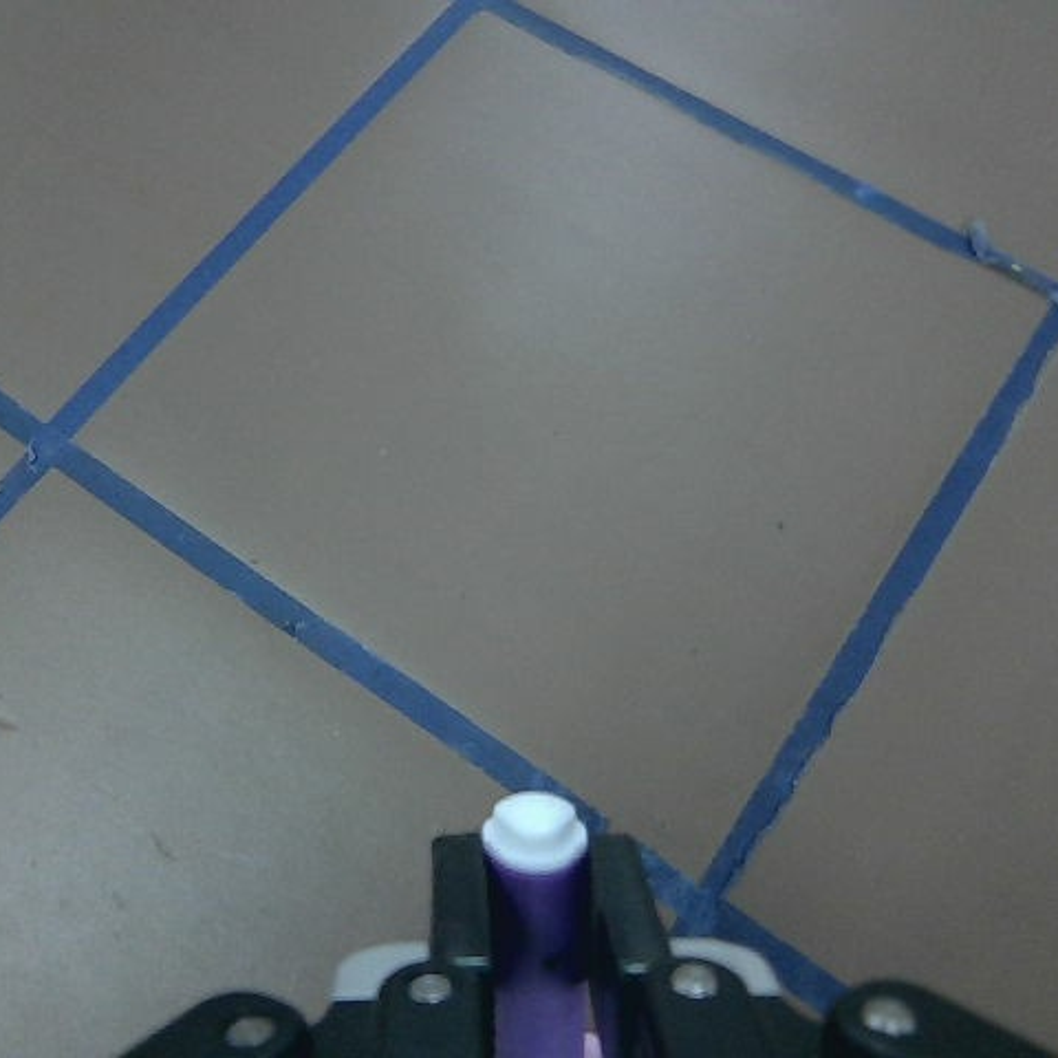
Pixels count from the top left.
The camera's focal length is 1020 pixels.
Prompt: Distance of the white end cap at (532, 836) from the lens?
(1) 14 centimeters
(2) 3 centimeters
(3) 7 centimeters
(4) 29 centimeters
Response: 1

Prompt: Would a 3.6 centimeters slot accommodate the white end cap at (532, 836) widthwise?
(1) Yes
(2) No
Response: 1

